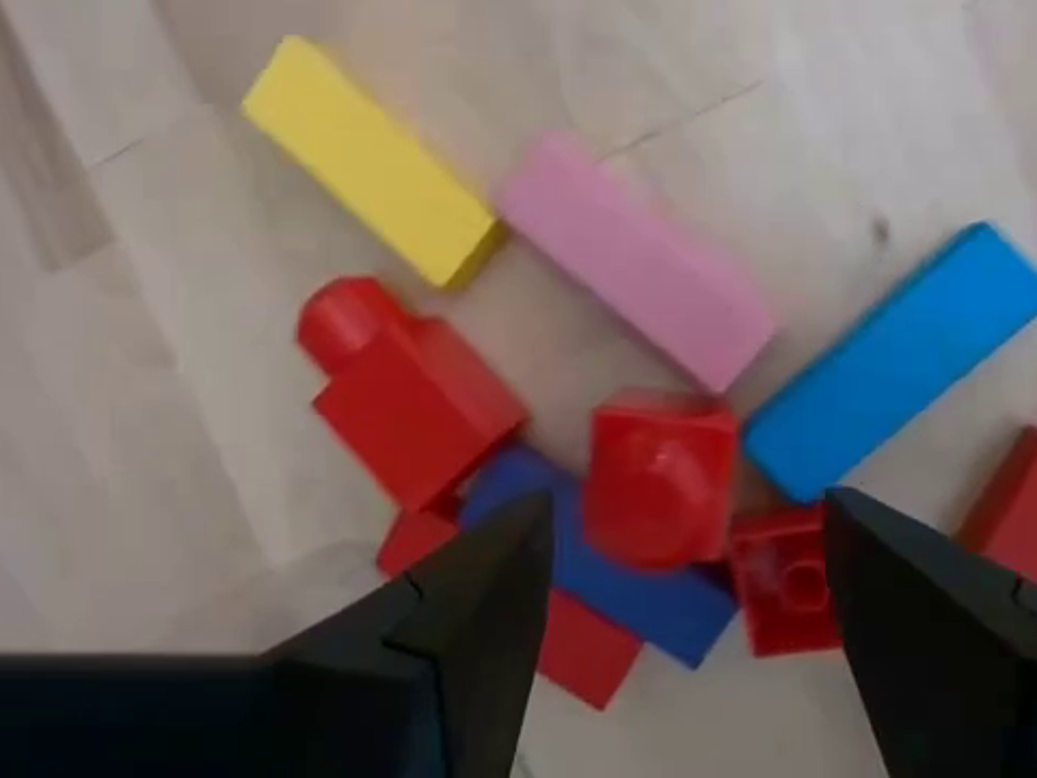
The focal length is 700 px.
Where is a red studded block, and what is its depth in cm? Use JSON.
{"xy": [657, 480], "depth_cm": 13.2}
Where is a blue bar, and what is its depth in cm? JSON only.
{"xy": [899, 357], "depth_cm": 16.1}
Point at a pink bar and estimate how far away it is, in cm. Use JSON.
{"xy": [636, 260], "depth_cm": 17.1}
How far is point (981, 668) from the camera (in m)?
0.065
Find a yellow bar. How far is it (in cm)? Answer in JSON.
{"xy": [370, 163], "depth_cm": 17.7}
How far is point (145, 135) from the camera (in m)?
0.201
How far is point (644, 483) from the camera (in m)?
0.133
